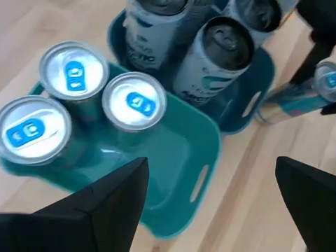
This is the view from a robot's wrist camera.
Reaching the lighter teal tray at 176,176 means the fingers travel 1.3 in to the left, 4.7 in down and 7.2 in forward.
